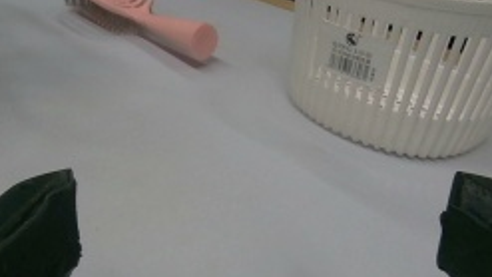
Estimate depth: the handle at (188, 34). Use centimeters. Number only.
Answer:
36.1
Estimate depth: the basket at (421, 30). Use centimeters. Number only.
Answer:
22.9
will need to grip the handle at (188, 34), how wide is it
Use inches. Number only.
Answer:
1.1
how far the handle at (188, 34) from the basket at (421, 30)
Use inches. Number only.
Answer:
7.5
